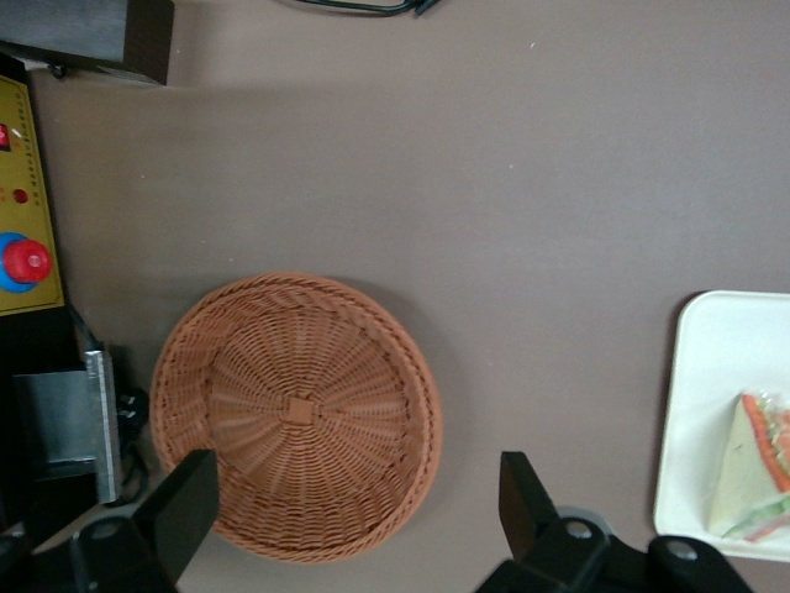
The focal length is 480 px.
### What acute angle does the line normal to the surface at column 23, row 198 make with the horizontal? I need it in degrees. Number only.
2

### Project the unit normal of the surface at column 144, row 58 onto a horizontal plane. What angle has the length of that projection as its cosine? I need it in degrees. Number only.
1

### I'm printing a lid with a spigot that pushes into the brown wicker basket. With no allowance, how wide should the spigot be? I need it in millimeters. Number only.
271

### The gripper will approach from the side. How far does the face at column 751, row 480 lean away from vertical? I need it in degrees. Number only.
6

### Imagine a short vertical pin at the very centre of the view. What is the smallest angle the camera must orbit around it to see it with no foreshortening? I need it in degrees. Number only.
81

